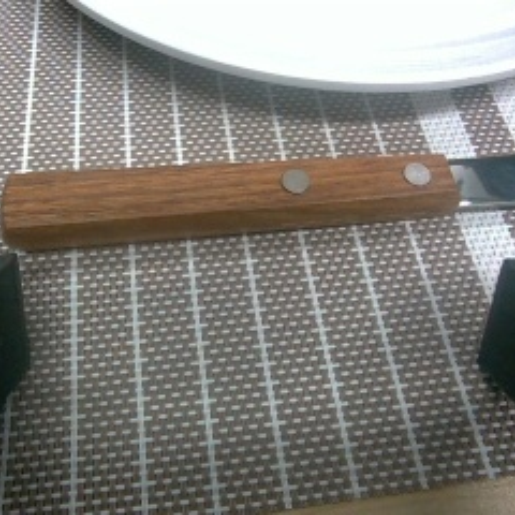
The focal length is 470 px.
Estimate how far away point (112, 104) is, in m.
0.124
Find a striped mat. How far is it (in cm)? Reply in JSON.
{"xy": [185, 376], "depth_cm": 9.4}
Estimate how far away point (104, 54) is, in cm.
13.2
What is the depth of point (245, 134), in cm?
11.9
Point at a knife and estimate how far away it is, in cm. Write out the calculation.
Position in the image: (228, 198)
Endpoints: (331, 160), (334, 224)
Apparent size = sqrt((334 - 331)**2 + (224 - 160)**2) = 64 px
Physical size ~ 1.4 cm
Depth = focal length * physical size / apparent size = 470 * 1.4 / 64 = 10.3 cm
